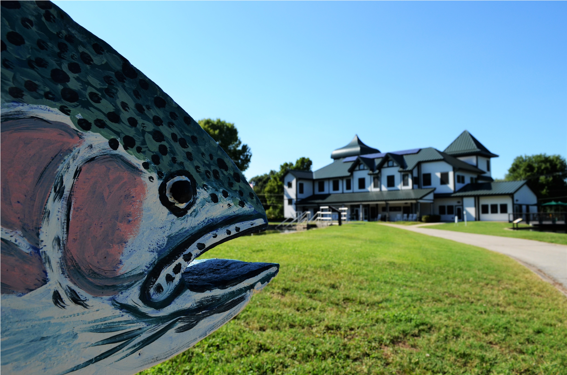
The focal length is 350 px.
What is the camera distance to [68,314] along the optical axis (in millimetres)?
763

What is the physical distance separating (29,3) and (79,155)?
0.36 m

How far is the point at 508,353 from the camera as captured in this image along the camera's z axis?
4.78 m

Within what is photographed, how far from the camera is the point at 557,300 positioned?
24.5 feet

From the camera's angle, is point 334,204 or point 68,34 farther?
point 334,204

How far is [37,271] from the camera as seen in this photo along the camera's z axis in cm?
74

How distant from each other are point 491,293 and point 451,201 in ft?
104

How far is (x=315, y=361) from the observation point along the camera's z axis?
4.16m

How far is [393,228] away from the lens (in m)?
23.7

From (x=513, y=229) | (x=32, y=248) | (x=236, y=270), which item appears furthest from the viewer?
(x=513, y=229)

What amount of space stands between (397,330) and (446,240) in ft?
48.9

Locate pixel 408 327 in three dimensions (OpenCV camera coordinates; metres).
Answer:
(1.93, 2.16, 5.31)

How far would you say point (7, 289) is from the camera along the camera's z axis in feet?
2.30

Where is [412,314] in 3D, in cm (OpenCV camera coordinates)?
(219, 216, 586)

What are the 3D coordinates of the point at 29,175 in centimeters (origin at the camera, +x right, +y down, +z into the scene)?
(-55, -3, 75)

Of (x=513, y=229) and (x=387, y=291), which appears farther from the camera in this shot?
(x=513, y=229)

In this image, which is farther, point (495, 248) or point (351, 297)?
point (495, 248)

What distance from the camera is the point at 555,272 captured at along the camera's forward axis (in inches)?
411

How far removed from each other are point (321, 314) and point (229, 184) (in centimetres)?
504

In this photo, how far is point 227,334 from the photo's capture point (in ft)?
15.5

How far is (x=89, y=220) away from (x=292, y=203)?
1669 inches

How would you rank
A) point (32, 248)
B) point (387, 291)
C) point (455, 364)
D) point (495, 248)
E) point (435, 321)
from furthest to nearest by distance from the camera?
point (495, 248)
point (387, 291)
point (435, 321)
point (455, 364)
point (32, 248)

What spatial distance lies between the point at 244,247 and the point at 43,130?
397 inches
